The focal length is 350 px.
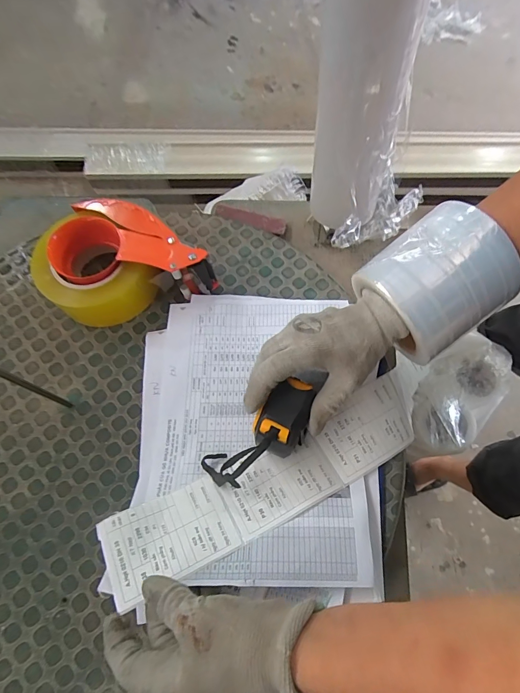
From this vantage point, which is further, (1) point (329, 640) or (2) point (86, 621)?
(2) point (86, 621)

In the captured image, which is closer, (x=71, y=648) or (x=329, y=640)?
(x=329, y=640)

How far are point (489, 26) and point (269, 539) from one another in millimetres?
2179

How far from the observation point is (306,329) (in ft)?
0.989

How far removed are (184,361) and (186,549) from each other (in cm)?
18.9

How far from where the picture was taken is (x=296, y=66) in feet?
5.198

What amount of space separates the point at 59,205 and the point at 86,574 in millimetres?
506

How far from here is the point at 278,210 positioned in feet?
1.738

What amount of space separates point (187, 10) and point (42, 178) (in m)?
1.018

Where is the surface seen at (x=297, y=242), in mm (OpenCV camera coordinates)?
(54, -141, 512)

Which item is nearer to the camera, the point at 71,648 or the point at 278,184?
the point at 71,648

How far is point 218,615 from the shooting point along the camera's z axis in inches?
8.18

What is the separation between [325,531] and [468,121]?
1635 mm

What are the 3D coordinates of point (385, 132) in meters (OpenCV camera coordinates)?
(0.125, -0.207, 0.367)

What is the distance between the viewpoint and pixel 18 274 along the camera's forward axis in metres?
0.476

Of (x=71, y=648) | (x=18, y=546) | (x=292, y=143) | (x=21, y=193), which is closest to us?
(x=71, y=648)

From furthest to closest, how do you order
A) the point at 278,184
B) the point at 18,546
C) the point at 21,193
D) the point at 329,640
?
the point at 21,193 > the point at 278,184 > the point at 18,546 > the point at 329,640

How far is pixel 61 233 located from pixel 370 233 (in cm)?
35.8

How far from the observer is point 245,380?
384mm

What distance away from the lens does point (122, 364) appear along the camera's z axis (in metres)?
0.416

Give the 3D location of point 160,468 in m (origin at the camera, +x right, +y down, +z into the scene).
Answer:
(-0.099, 0.123, 0.348)

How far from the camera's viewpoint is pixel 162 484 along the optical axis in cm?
33.7

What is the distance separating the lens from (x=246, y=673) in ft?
0.613
